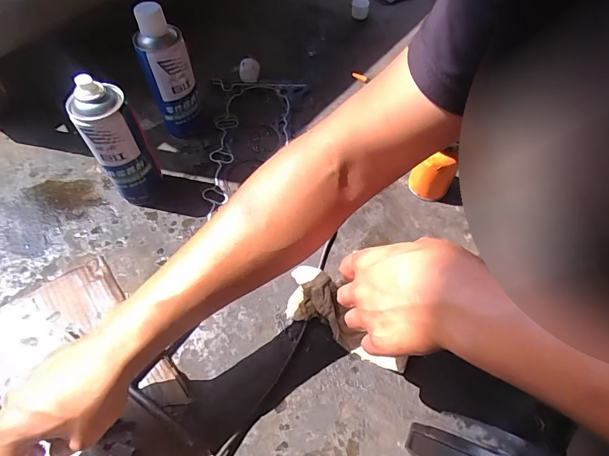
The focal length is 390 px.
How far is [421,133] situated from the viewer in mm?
267

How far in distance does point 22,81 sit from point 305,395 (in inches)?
26.50

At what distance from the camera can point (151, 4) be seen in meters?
0.506

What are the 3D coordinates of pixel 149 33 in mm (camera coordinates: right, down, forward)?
(-203, -257, 525)

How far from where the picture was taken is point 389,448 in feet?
1.324

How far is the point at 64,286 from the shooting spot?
501mm

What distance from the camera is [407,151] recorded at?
0.289m

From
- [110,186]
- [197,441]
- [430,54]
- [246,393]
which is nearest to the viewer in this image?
[430,54]

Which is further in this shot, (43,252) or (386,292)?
(43,252)

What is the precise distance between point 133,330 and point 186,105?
0.399m

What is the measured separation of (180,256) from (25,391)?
0.153 meters

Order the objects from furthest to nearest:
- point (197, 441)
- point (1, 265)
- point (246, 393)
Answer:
point (1, 265), point (246, 393), point (197, 441)

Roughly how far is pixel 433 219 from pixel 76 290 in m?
0.487

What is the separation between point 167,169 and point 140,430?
368 mm

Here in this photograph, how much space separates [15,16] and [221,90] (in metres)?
0.304

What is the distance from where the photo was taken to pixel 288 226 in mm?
320

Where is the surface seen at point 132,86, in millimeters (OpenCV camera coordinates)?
(-313, -259, 728)

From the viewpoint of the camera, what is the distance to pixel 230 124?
0.663 m

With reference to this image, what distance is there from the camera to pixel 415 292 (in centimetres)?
25.6

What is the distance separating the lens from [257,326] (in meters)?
0.473

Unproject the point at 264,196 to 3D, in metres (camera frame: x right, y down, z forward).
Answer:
(-0.032, -0.026, 0.320)

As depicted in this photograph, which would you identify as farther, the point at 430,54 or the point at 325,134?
the point at 325,134
